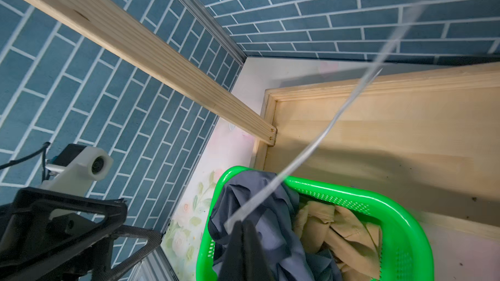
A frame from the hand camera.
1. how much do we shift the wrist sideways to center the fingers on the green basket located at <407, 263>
Right by 229 mm.
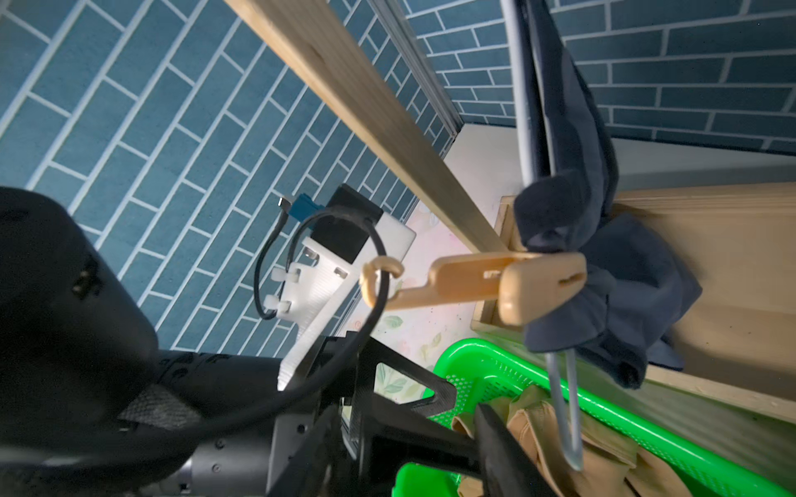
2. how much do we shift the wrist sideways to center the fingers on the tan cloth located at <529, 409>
Right by 143 mm.
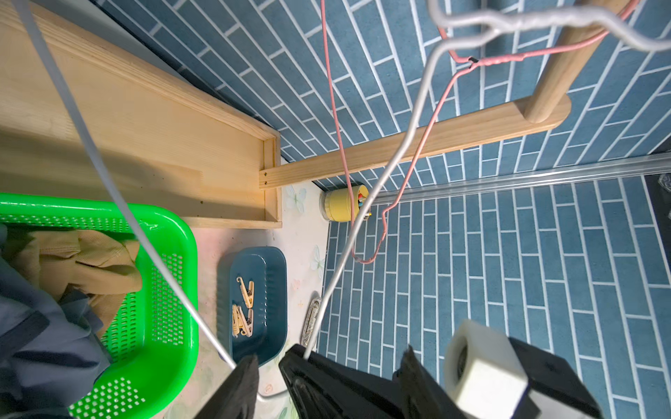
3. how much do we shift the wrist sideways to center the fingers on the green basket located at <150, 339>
Left by 290 mm.
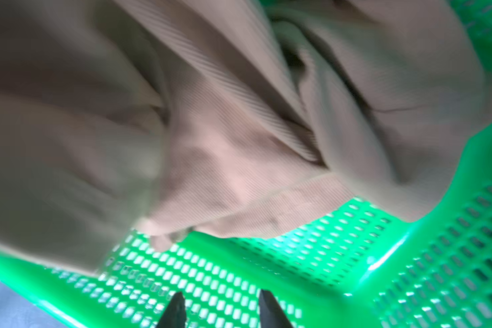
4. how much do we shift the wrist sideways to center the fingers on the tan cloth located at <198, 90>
Left by 11 mm.
